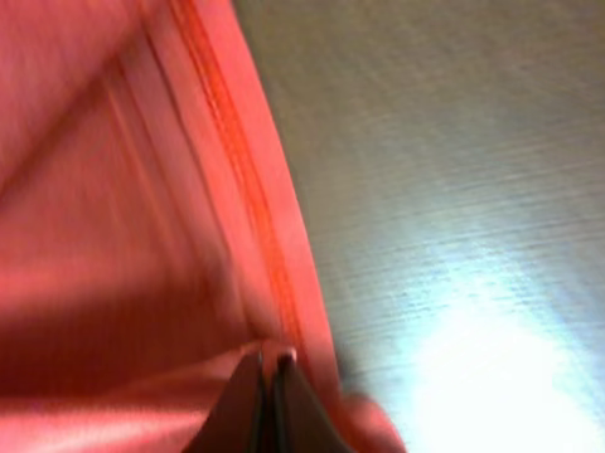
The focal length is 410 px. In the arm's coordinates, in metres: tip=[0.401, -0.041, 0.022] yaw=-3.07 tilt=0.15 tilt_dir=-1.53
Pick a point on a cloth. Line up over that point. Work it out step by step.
Cloth: pixel (88, 257)
Where the gripper would land: (265, 319)
Error right in the image ≈ -0.050 m
Error up in the image ≈ 0.019 m
Image right, in the arm's axes = (cos(yaw), sin(yaw)) = (cos(-3.07), sin(-3.07)) = (-0.997, -0.072)
Image up, in the arm's axes = (-sin(yaw), cos(yaw)) = (0.072, -0.997)
Move = error right · image right + error up · image up = -0.050 · (-0.997, -0.072) + 0.019 · (0.072, -0.997) = (0.051, -0.015) m
Target = tip + move = (0.401, -0.041) + (0.051, -0.015) = (0.452, -0.056) m
Distance to move = √(0.051² + (-0.015)²) = 0.053 m
Lined up before the move (within 0.02 m)? 0.053 ≥ 0.02, so no
